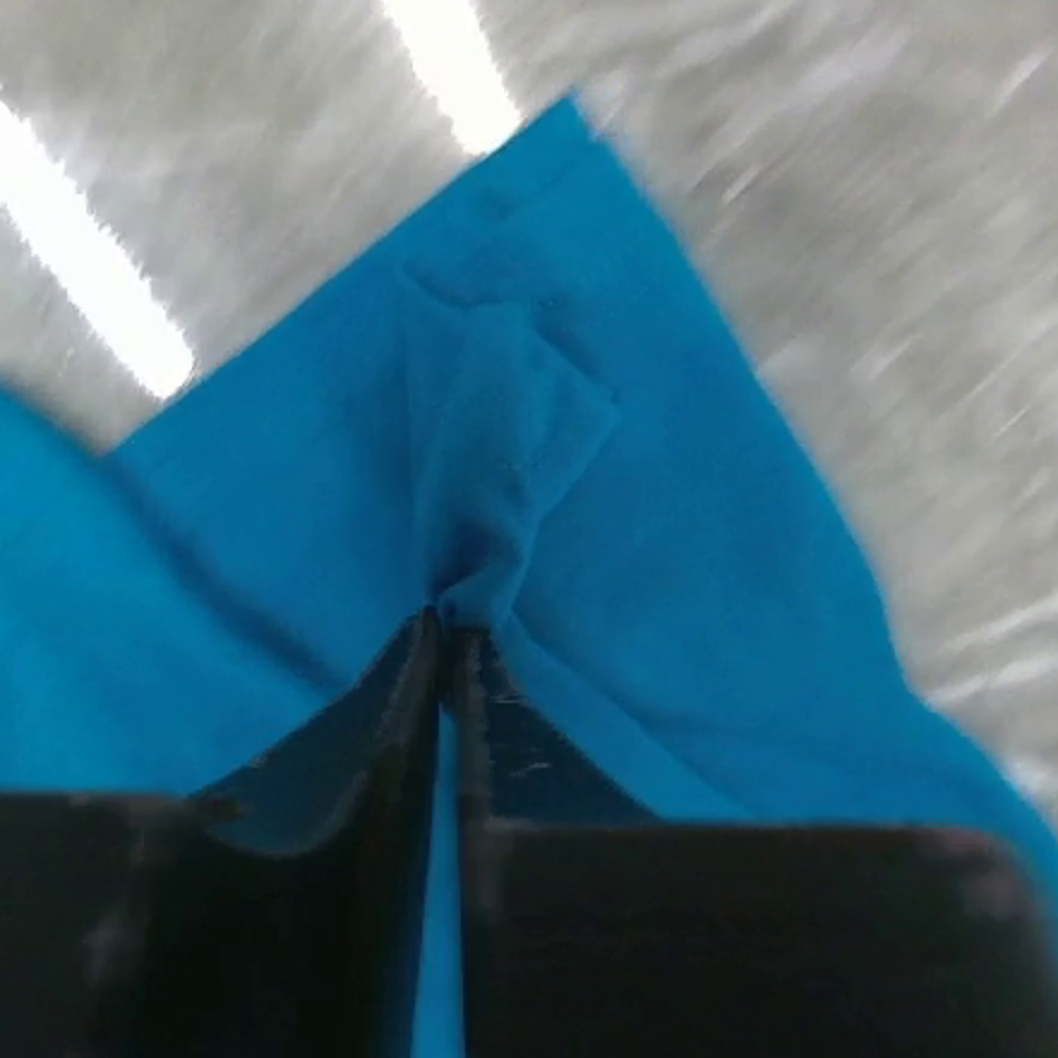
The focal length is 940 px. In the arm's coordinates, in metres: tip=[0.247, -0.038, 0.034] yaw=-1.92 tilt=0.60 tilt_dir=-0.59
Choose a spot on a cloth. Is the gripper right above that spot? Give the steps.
Cloth: pixel (514, 425)
Spot straight below the gripper: (439, 603)
Offset right in the picture ≈ 0.013 m
Offset up in the picture ≈ 0.032 m
Picture right, in the arm's axes = (cos(yaw), sin(yaw)) = (cos(-1.92), sin(-1.92)) = (-0.342, -0.940)
Picture up, in the arm's axes = (-sin(yaw), cos(yaw)) = (0.940, -0.342)
Move = offset right * picture right + offset up * picture up = 0.013 * (-0.342, -0.940) + 0.032 * (0.940, -0.342) = (0.026, -0.023) m
Target = tip + move = (0.247, -0.038) + (0.026, -0.023) = (0.273, -0.061) m
Distance to move = sqrt(0.026^2 + (-0.023)^2) = 0.035 m
Lined up (within 0.02 m)? 0.035 >= 0.02, so no
